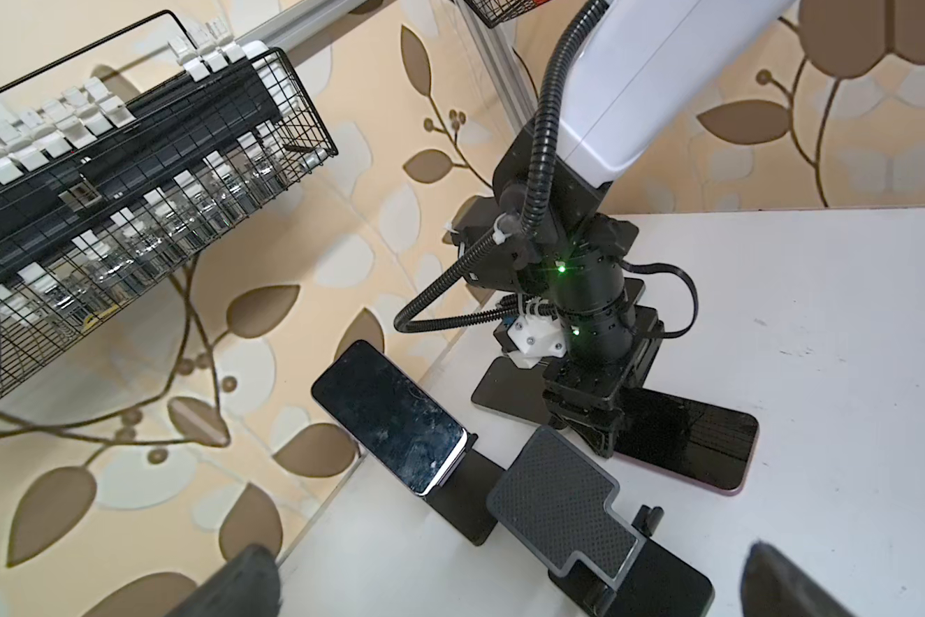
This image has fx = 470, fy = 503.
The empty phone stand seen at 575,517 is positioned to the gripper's right.
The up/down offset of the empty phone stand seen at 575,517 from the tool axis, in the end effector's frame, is 0.167 metres down.
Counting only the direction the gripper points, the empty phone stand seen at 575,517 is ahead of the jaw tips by 0.154 metres.
